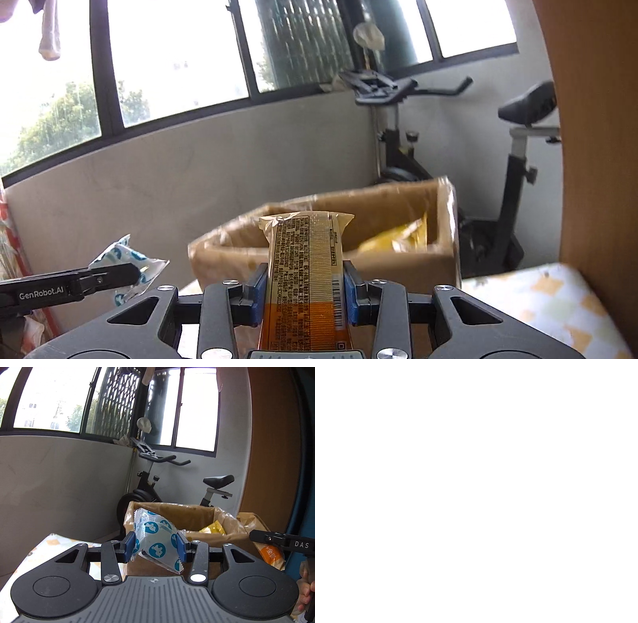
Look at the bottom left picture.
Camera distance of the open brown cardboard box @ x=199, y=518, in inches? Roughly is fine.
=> 19 in or so.
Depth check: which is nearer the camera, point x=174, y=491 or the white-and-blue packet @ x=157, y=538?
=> That's the white-and-blue packet @ x=157, y=538.
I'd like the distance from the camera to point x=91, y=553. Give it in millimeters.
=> That's 90 mm.
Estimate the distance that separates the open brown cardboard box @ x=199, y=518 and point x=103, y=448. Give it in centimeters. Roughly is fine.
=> Just about 116 cm.
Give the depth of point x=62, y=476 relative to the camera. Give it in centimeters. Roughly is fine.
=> 100 cm, roughly.
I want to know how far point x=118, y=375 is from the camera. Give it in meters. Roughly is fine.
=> Estimated at 1.34 m.
